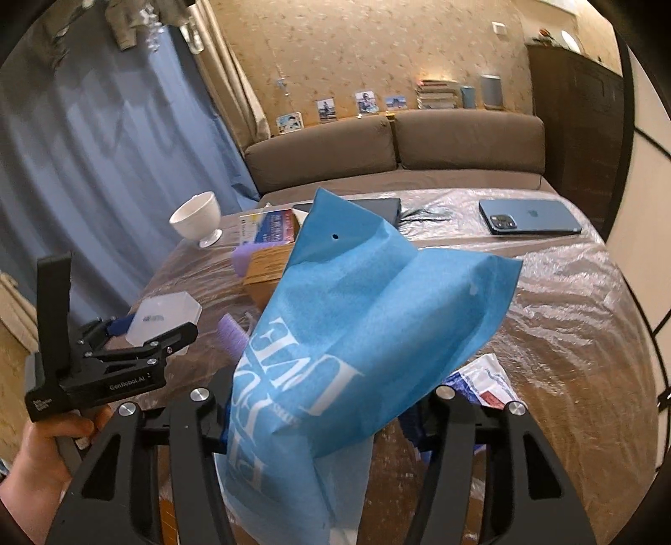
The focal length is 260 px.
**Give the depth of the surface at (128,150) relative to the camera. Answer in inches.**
28.0 in

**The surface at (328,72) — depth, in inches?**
46.8 in

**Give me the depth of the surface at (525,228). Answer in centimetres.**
20.5 cm

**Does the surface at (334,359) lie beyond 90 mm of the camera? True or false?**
false

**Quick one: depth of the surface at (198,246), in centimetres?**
38.2 cm

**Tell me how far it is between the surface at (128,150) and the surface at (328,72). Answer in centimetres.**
120.7 cm

